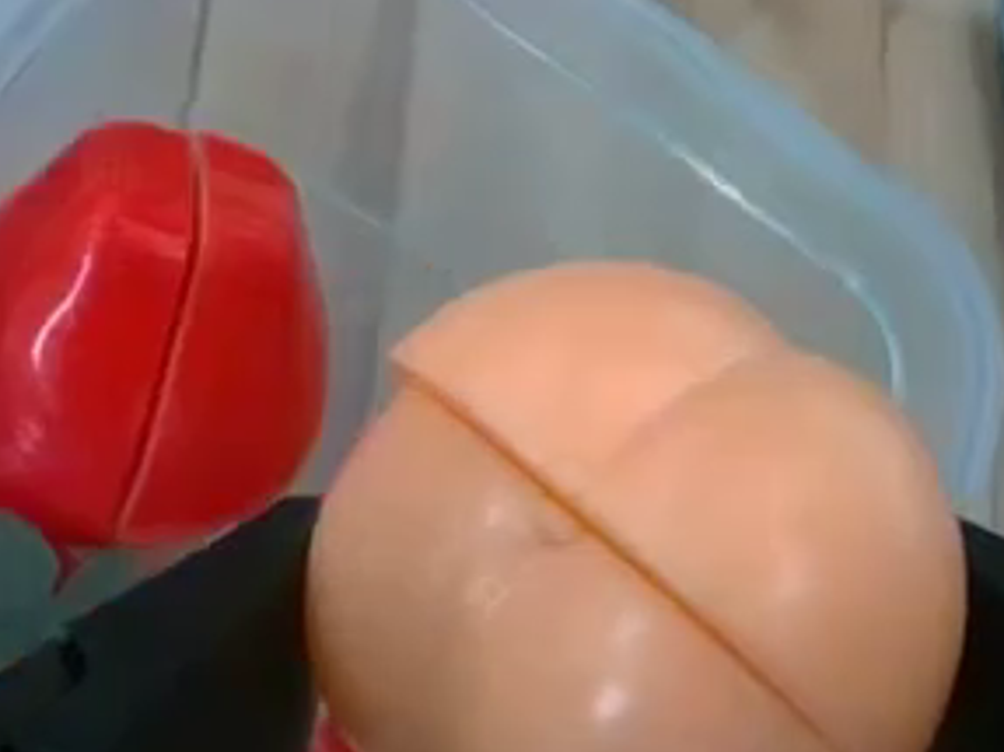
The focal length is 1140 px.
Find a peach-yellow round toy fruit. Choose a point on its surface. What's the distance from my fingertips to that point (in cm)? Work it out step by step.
Where the fingertips would meet: pixel (604, 547), depth ≈ 11.0 cm
Peach-yellow round toy fruit: pixel (641, 554), depth ≈ 7.8 cm
Forward = object depth - fingertip depth = 7.8 - 11.0 = -3.2 cm
Right of the fingertips ≈ 0.0 cm
Down from the fingertips ≈ -0.5 cm
Total distance = √(forward² + right² + down²) = √((-3.2)² + 0.0² + (-0.5)²) = 3.2 cm
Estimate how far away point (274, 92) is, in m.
0.227
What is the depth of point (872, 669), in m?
0.077
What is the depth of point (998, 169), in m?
0.317
